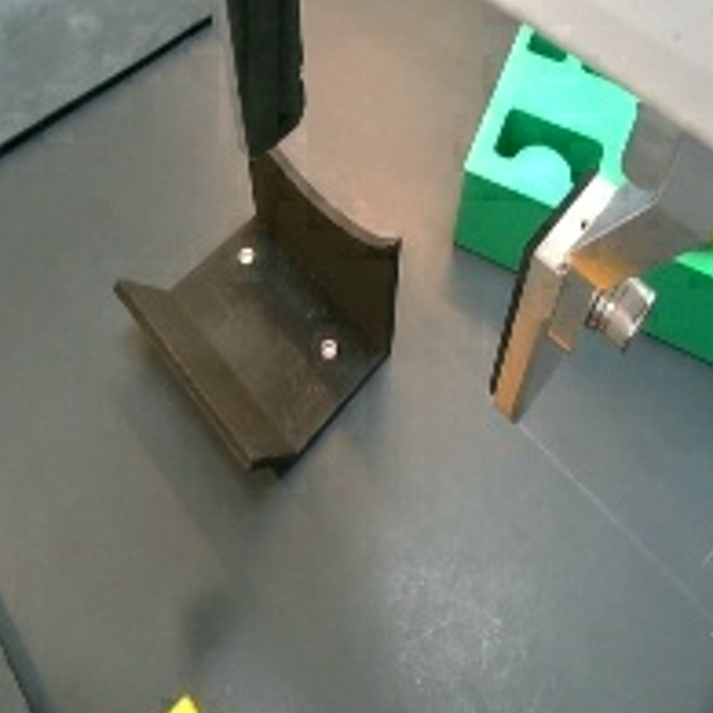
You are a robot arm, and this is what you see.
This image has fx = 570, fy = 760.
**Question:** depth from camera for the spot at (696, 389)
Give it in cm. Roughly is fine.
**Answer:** ~34 cm.

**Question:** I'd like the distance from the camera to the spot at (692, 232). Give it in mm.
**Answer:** ~92 mm.

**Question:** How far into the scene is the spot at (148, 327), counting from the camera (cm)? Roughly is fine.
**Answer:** ~31 cm.

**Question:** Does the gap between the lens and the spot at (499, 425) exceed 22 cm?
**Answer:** Yes.

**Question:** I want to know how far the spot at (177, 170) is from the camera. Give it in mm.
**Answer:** ~410 mm.

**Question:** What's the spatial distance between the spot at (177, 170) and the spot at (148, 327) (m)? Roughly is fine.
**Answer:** ~0.14 m.

